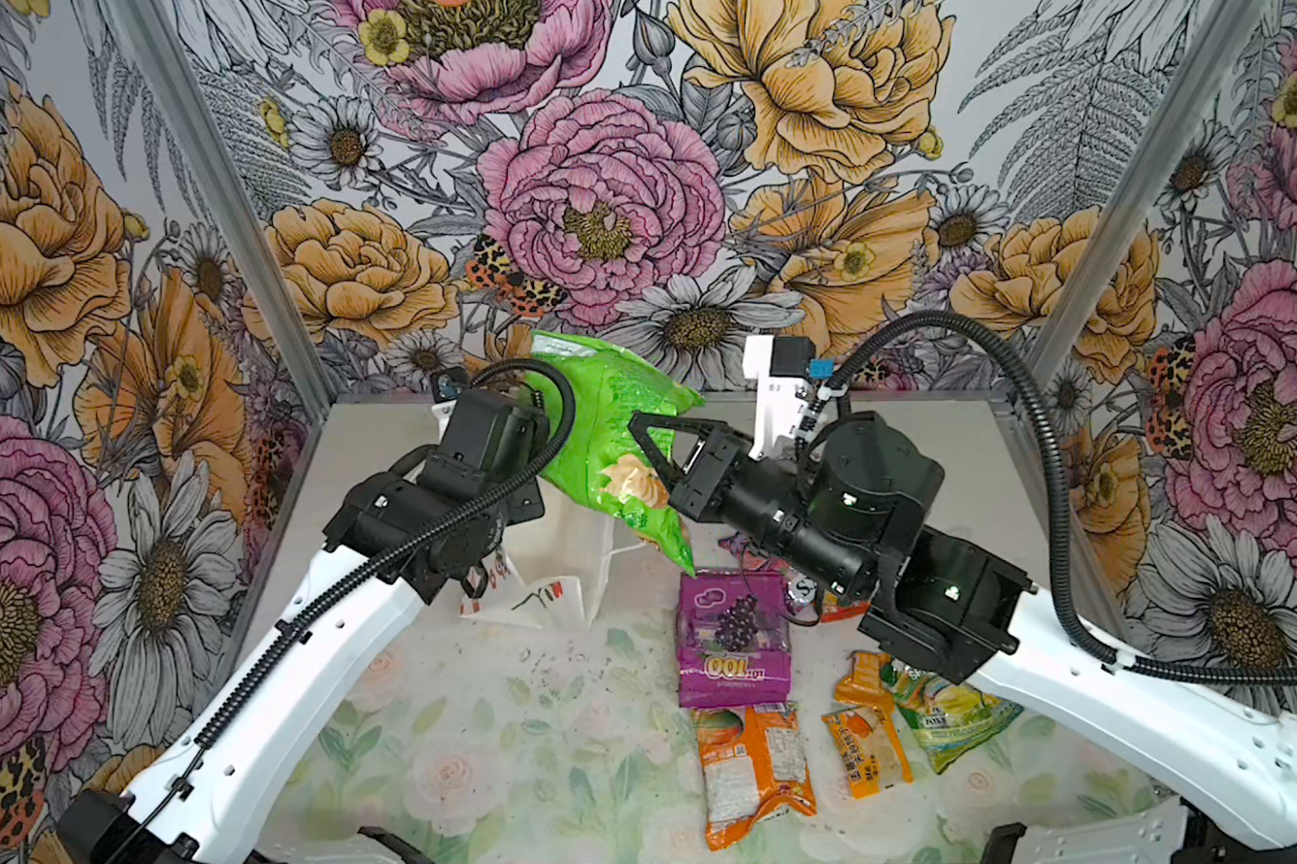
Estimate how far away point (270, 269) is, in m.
1.045
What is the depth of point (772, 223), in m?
1.029
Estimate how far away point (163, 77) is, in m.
0.833
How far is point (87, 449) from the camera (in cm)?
73.9
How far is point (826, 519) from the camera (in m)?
0.451
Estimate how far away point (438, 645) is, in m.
0.940
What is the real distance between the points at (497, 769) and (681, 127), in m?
0.810
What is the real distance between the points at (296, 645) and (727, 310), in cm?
85.3
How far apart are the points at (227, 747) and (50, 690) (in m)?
0.441
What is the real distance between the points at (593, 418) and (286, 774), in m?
0.321
